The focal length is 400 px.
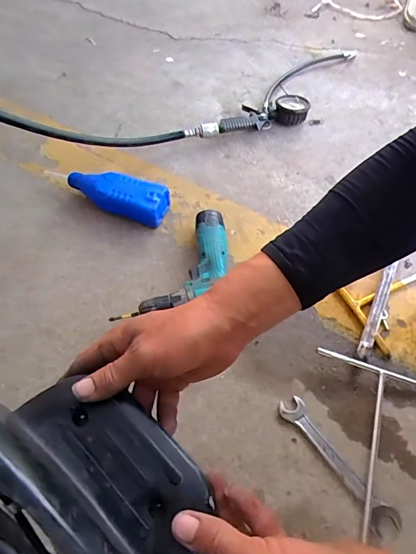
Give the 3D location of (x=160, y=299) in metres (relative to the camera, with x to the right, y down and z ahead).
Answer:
(-0.071, 0.034, 0.601)

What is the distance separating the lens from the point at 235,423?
21.56 inches

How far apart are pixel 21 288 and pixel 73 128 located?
35.7 cm

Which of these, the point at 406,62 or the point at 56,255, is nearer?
the point at 56,255

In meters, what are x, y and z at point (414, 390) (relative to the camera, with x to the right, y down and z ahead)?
(0.293, 0.161, 0.573)

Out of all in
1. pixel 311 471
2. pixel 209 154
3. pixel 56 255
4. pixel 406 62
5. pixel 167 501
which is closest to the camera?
pixel 167 501

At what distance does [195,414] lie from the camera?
54.5 centimetres

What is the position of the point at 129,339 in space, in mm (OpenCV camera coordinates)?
(-61, 48, 311)

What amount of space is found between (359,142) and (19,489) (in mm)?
861

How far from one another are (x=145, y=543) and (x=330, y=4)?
1.39m

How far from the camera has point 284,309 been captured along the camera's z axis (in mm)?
331

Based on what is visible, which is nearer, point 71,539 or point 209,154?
point 71,539

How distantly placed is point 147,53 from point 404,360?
35.25 inches

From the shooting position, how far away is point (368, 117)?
89.2 cm

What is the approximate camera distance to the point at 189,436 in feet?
1.74

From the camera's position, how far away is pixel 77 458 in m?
0.29

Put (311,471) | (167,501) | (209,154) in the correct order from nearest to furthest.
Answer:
(167,501)
(311,471)
(209,154)

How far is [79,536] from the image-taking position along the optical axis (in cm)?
23.0

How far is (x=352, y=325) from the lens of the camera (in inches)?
24.62

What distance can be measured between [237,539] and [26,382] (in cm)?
43.5

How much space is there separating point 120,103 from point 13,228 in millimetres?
370

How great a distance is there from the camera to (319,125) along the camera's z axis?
871 millimetres

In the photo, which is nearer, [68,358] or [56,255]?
[68,358]
